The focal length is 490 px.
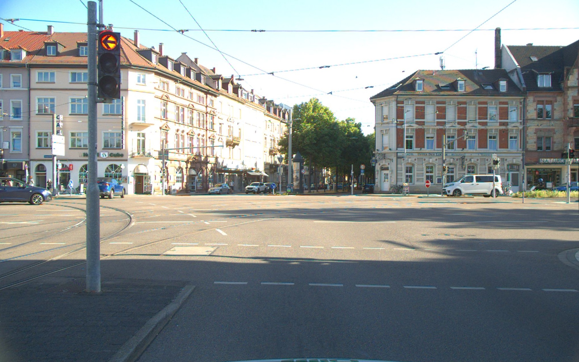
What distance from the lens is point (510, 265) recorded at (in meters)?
8.86

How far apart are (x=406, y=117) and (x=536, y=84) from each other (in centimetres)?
1613

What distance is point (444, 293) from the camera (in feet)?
21.9

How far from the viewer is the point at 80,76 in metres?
57.7

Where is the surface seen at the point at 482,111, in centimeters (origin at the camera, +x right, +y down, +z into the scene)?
(2248, -759, 5825)

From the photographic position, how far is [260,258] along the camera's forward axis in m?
8.97

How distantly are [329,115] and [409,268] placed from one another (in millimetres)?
62309

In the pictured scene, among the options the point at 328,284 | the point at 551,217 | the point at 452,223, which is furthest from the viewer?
the point at 551,217

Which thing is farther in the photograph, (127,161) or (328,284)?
(127,161)

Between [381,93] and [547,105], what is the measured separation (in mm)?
19820

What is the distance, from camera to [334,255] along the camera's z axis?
9.66 metres

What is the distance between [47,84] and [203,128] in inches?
864

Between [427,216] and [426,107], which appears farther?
[426,107]

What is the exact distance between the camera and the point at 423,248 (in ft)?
35.5

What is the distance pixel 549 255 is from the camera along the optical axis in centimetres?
1004

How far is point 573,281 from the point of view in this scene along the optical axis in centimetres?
763

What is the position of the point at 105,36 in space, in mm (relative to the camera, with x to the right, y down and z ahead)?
(-2350, -1683, 6078)

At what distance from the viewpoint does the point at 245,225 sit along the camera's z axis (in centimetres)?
1508

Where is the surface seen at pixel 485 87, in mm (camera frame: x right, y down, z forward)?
(23227, -10424, 58996)

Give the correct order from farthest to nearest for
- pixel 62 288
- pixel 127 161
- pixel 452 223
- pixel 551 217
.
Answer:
pixel 127 161 > pixel 551 217 > pixel 452 223 > pixel 62 288

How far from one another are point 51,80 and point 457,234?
5622cm

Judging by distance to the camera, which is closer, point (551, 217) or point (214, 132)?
point (551, 217)

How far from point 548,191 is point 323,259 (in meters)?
37.0
